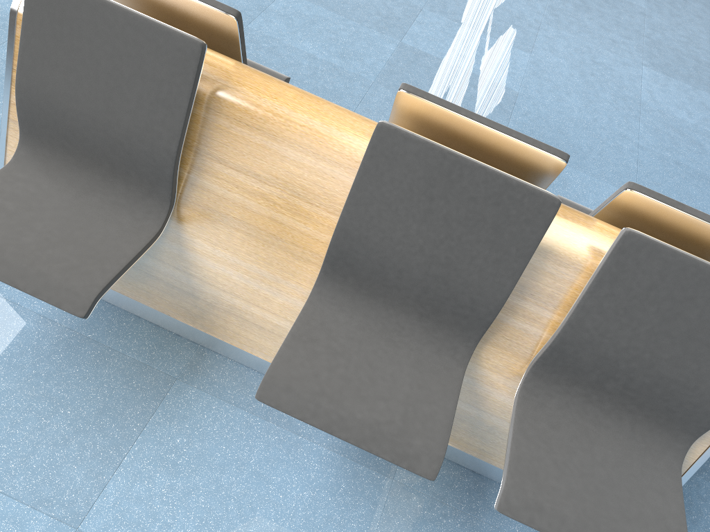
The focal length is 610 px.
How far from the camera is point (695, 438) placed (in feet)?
5.56

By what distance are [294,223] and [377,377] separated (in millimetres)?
491

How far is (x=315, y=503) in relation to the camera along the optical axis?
178cm

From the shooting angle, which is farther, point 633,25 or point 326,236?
point 633,25

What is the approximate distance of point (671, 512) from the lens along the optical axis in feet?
5.23

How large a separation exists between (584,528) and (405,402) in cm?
53

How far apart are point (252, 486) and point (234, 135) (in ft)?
3.26

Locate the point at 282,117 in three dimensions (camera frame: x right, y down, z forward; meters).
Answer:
(-0.19, -0.39, 1.63)

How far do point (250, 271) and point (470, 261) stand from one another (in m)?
0.66

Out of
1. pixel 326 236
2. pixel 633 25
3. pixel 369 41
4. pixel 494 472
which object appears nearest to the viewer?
pixel 326 236

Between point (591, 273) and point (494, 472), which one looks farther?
point (494, 472)

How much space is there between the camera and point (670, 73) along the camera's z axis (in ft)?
13.7

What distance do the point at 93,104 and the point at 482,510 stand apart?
1.63 meters

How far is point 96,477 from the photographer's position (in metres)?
1.68

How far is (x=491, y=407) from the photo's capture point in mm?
1854

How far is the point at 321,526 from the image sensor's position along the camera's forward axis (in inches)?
68.7

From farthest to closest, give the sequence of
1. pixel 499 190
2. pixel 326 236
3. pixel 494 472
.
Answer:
pixel 494 472, pixel 326 236, pixel 499 190

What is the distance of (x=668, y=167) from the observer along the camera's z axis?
3408 mm

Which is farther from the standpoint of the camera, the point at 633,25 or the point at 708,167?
the point at 633,25

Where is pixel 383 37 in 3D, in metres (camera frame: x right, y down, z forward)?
(0.17, -1.32, 3.53)

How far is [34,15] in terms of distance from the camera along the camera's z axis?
5.22 feet

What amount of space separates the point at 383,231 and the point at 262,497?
836mm

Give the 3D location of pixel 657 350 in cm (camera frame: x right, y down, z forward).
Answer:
(78, 22, 158)
